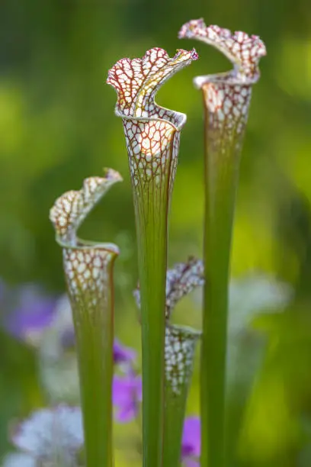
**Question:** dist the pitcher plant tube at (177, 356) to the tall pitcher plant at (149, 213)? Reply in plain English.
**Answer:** Around 15 cm.

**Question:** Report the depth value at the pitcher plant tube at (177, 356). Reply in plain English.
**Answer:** Its depth is about 82 cm.

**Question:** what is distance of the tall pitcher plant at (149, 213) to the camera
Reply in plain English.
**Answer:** Approximately 72 cm.

